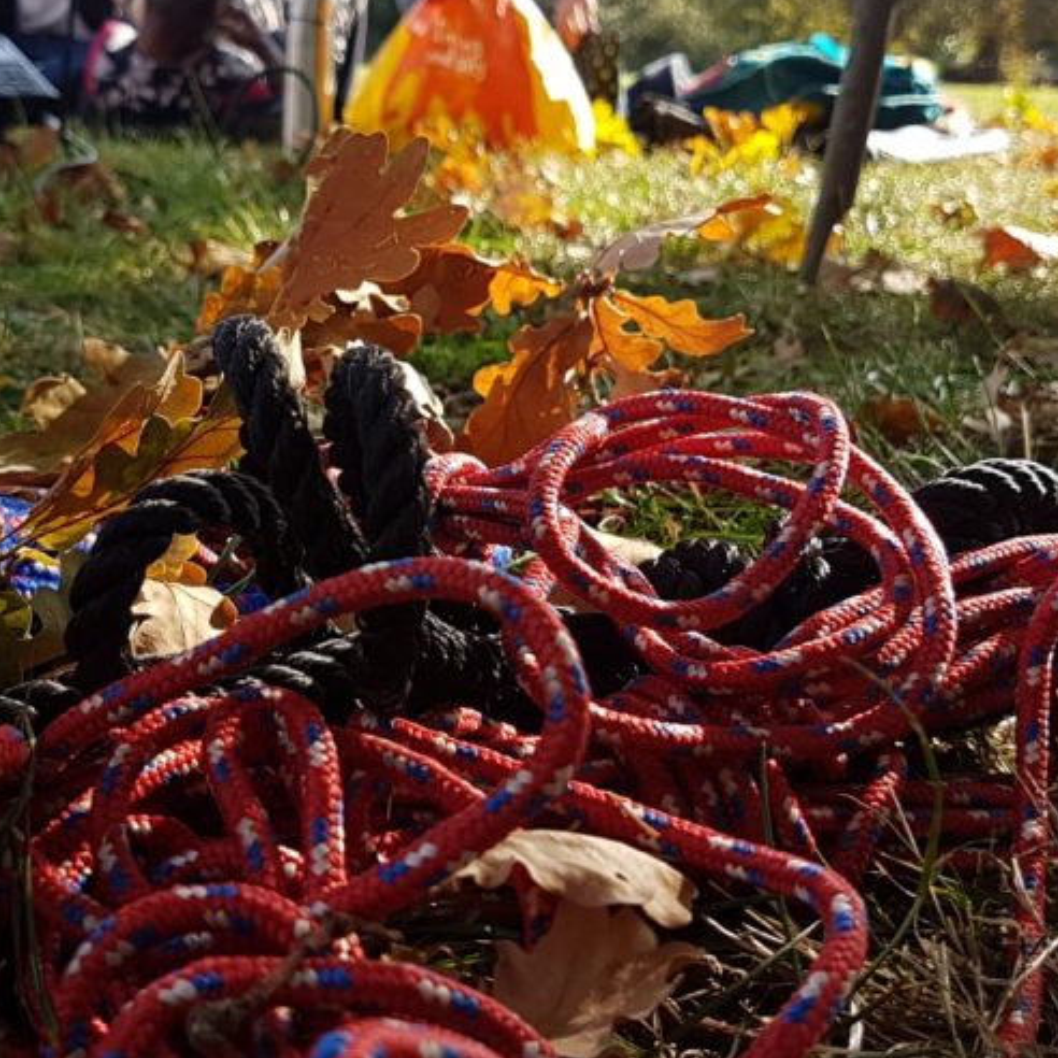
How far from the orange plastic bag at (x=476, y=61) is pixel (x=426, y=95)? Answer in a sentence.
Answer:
The distance is about 0.11 m.
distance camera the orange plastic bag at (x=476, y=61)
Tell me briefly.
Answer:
Estimated at 3.69 m.
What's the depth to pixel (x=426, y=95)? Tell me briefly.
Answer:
3.69 m.
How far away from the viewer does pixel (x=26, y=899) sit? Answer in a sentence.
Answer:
The depth is 1.46 m.
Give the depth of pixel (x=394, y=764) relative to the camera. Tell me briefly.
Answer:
Around 1.49 m.
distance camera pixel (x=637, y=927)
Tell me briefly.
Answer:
1.46 m, roughly.
